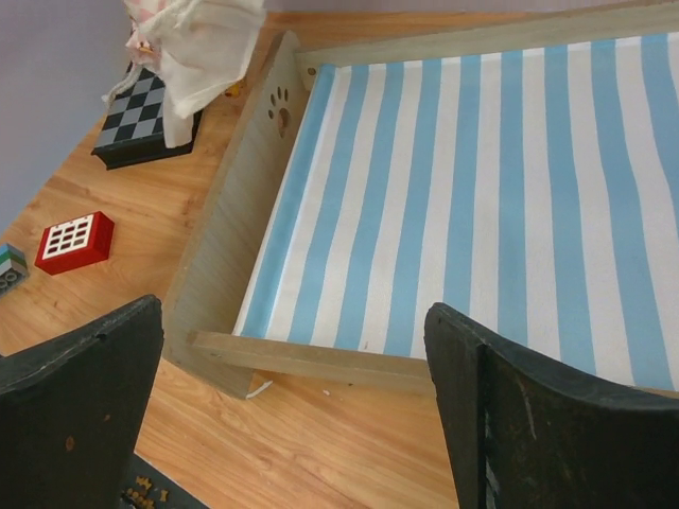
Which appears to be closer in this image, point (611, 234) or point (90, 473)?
point (90, 473)

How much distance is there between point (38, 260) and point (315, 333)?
0.458 meters

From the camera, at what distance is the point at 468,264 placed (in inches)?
14.34

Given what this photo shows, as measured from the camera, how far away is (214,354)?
0.365 m

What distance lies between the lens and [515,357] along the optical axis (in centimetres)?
9.3

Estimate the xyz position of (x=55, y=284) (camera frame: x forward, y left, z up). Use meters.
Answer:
(0.605, 0.395, -0.042)

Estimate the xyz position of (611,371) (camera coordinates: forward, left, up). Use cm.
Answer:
(29.8, -17.2, -7.4)

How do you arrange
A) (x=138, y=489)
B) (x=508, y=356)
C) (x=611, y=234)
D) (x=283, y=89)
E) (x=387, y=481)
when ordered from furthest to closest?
1. (x=283, y=89)
2. (x=138, y=489)
3. (x=387, y=481)
4. (x=611, y=234)
5. (x=508, y=356)

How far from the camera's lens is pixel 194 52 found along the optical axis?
1.337ft

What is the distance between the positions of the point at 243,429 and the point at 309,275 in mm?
171

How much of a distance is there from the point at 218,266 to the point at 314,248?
0.086 m

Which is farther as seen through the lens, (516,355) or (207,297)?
(207,297)

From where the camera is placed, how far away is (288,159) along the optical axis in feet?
1.641

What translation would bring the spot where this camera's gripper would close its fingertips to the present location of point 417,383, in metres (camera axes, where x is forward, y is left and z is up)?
(0.158, -0.067, -0.069)

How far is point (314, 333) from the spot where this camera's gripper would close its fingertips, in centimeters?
22.1

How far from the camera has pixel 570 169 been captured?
0.389 meters

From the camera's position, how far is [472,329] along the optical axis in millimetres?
112

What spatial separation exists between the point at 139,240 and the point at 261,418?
0.317 metres

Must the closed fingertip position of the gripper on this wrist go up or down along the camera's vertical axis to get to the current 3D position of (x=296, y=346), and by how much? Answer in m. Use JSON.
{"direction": "down", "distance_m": 0.049}

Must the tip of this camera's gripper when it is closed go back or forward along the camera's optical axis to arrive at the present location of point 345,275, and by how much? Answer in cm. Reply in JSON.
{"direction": "forward", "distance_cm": 23.4}

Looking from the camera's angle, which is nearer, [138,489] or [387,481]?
[387,481]

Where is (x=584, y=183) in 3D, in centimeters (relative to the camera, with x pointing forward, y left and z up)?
(37.7, -19.6, 5.7)

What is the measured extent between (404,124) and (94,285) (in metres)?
0.445

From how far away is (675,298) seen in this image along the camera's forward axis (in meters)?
0.312

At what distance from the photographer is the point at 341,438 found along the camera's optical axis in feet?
1.335

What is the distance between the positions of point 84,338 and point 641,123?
0.445 meters

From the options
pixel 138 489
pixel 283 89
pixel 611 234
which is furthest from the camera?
pixel 283 89
